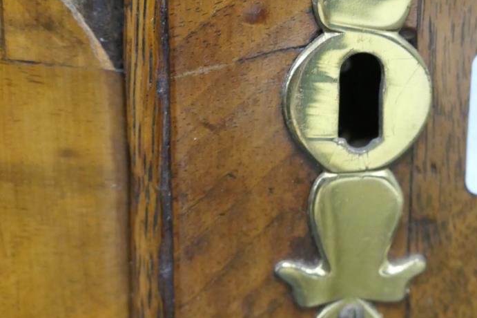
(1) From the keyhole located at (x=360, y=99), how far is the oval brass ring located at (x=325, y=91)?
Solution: Around 1.1 cm.
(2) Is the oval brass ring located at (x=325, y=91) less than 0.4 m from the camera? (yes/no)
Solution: Yes.
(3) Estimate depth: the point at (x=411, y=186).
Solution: Around 23.4 cm.
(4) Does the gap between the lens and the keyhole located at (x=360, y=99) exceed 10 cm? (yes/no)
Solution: Yes.
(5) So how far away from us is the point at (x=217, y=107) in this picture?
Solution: Around 22.3 cm.
